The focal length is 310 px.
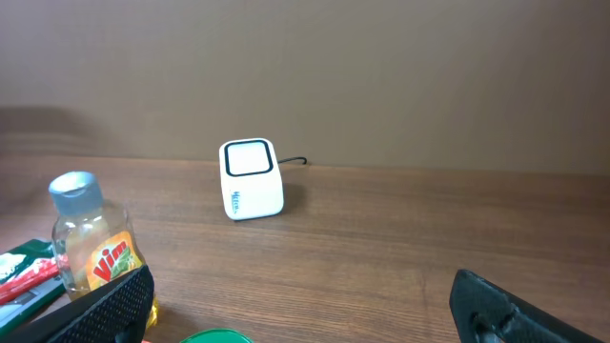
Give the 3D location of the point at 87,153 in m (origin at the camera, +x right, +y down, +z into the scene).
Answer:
(-0.523, -0.041, 0.747)

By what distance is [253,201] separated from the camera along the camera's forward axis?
468 mm

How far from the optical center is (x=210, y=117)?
65.1 cm

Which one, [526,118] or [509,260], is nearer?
[509,260]

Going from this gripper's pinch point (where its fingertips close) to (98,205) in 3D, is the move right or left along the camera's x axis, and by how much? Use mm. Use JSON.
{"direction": "left", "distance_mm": 163}

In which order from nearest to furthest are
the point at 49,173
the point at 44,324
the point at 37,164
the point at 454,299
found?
the point at 44,324 < the point at 454,299 < the point at 49,173 < the point at 37,164

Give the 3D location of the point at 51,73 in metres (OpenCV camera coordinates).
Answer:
(-0.545, -0.211, 0.667)

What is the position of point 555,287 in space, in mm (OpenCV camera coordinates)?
(280, 129, 339)

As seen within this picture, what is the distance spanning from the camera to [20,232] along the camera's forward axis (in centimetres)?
46.7

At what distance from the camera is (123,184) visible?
60.5cm

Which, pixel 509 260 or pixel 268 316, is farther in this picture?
pixel 509 260

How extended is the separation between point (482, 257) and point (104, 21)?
2.498 feet

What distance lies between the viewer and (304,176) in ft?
1.99

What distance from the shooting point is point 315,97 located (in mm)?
595

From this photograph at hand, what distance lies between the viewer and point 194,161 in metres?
0.70

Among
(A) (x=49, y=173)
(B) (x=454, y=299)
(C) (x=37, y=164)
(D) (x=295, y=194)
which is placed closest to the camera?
(B) (x=454, y=299)

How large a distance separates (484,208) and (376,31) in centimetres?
33.9

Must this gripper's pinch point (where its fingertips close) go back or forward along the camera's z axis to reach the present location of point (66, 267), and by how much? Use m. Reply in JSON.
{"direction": "forward", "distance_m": 0.154}

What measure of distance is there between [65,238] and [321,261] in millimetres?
264

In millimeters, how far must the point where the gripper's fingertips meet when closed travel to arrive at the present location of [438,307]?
286

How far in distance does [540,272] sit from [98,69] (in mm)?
833

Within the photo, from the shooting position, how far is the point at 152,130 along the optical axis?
0.69 meters

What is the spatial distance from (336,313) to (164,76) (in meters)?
0.56

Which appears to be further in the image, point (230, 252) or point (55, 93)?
point (55, 93)

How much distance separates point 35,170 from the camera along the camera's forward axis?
0.68 metres

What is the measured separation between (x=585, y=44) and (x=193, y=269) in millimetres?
672

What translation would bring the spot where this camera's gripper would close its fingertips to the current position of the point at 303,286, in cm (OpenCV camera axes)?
(0.2, 9.7, 25.7)
